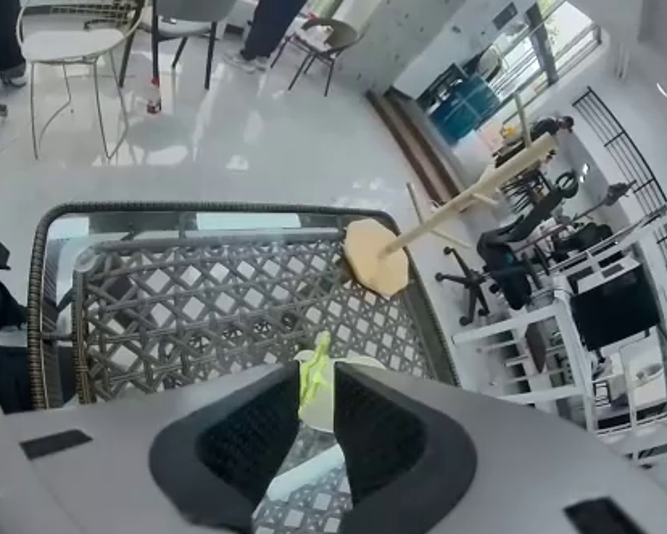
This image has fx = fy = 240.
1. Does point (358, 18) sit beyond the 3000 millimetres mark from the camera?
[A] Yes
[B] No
B
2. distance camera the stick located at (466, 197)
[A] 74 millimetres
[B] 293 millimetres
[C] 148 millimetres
B
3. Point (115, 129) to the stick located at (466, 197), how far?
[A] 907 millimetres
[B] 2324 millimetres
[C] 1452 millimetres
C
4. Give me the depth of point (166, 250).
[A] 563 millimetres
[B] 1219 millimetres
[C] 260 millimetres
C
